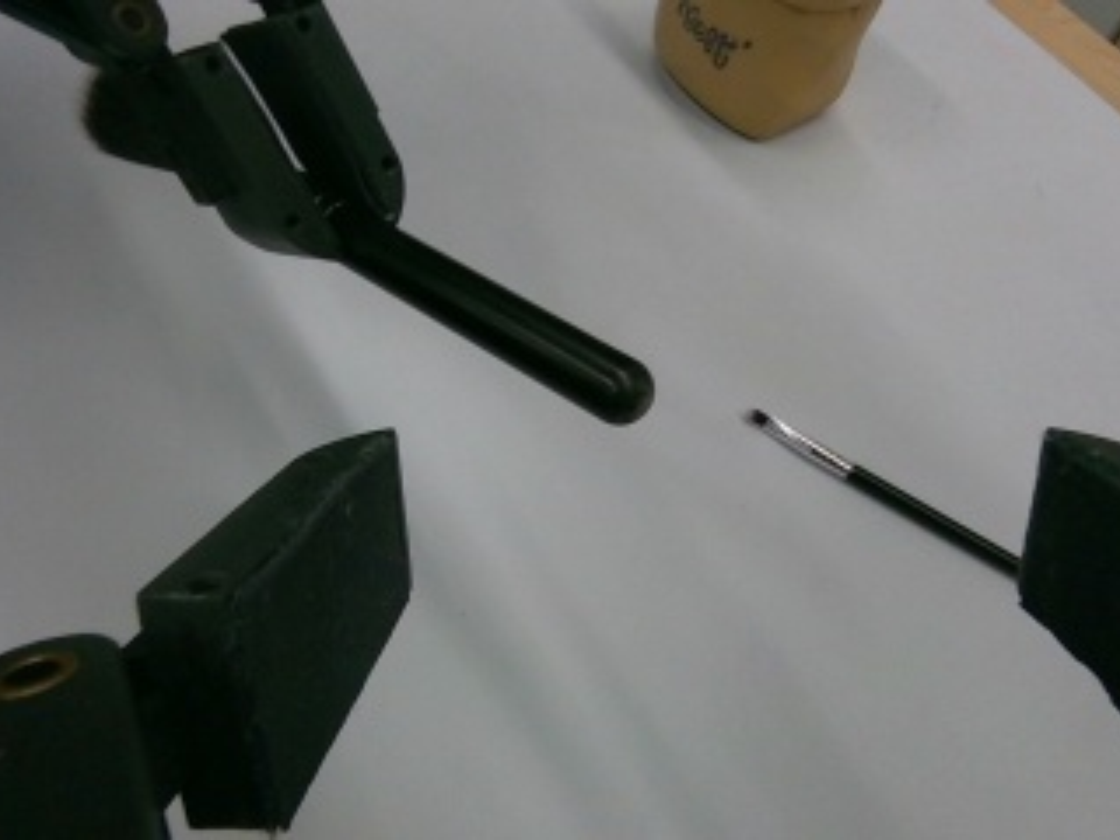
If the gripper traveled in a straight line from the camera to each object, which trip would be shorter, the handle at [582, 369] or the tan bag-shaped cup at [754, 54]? the handle
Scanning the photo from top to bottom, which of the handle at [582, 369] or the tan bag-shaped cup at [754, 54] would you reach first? the tan bag-shaped cup
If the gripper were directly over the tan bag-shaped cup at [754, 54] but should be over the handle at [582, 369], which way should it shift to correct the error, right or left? left
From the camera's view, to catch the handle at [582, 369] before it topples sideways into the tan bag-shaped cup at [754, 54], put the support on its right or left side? right
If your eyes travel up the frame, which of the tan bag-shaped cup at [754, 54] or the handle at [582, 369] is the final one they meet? the tan bag-shaped cup
